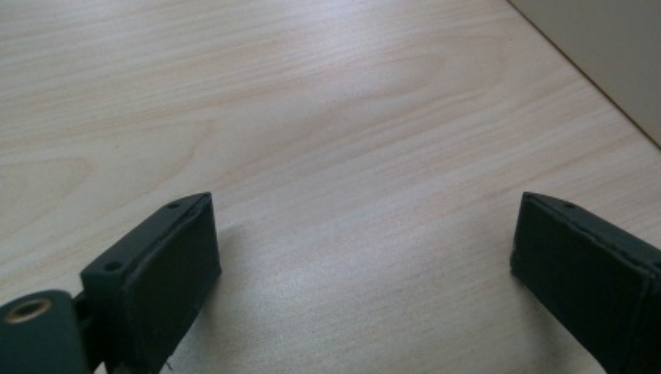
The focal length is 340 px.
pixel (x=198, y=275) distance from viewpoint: 8.7 cm
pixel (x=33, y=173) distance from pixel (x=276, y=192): 10.6 cm
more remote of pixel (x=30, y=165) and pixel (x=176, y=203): pixel (x=30, y=165)
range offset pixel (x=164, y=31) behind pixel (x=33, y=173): 4.1 cm
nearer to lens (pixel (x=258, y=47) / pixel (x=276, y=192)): pixel (x=276, y=192)
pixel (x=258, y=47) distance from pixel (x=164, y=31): 5.5 cm
